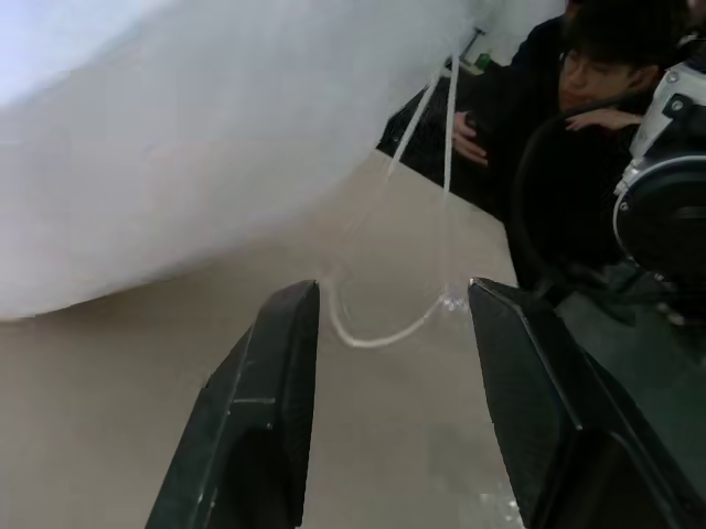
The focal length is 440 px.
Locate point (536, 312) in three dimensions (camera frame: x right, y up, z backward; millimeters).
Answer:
(32, -8, -75)

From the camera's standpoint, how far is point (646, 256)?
0.220m

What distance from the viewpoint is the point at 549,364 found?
64 mm

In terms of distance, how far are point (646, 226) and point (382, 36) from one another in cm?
17.8

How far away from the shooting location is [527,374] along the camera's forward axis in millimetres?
68

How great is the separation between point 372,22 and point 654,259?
19.8 cm

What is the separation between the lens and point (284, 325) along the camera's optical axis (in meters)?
0.075

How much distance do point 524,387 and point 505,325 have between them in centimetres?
1.3

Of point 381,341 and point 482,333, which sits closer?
point 482,333

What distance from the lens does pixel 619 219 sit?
0.217 metres

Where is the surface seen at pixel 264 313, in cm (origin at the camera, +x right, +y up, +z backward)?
(-1.7, -0.9, -8.4)

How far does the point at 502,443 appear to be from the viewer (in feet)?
0.255

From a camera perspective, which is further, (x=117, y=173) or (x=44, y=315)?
(x=44, y=315)

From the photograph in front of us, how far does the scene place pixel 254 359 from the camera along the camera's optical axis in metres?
0.068

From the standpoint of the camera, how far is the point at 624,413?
0.197 feet

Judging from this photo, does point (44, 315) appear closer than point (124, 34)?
No

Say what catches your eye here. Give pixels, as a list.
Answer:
- person (596, 77)

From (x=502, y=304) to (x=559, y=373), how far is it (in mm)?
20
